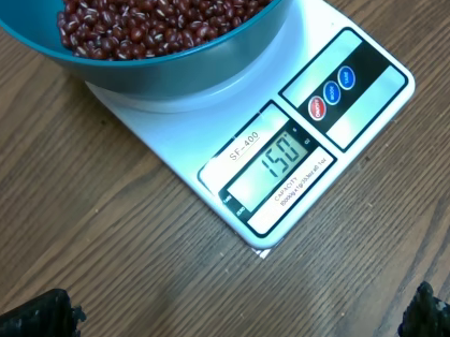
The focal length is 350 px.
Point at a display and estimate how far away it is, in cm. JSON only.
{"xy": [271, 165], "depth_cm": 21.2}
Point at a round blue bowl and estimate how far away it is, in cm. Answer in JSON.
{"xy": [175, 74], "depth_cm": 15.4}
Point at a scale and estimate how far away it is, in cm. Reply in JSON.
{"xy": [259, 138], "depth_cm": 21.4}
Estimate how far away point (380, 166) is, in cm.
22.6
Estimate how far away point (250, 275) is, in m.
0.21
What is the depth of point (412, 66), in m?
0.24
